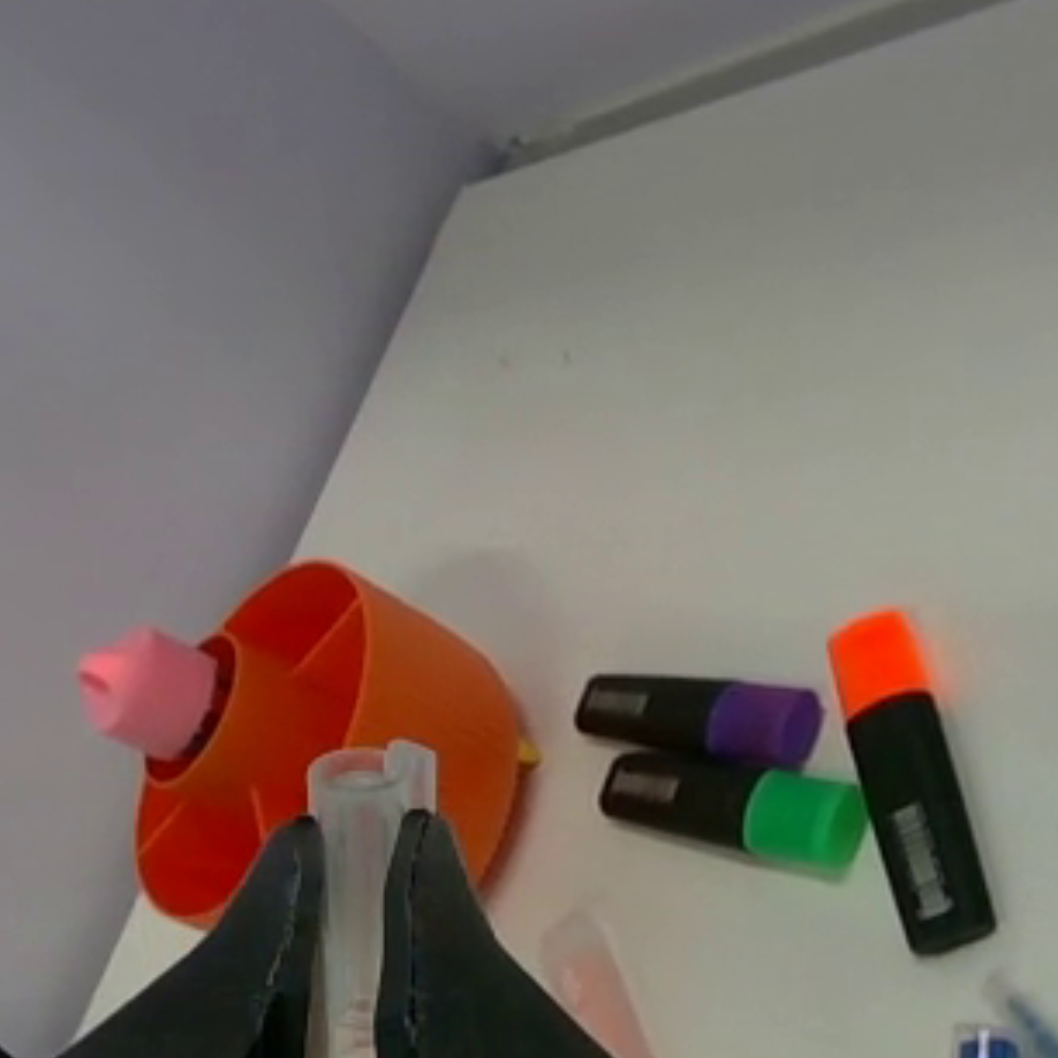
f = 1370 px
**Question:** Roughly how far is the orange holder at <447, 707> from the pink-capped bottle at <143, 686> in the actual scene in centimeters? Digits only.
**Answer:** 10.7

**Question:** How broad is the pink-capped bottle at <143, 686> in centimeters? Digits only.
**Answer:** 4.9

**Question:** Need depth of the orange holder at <447, 707> from the camera. Measure in centimeters. Digits only.
**Answer:** 48.8

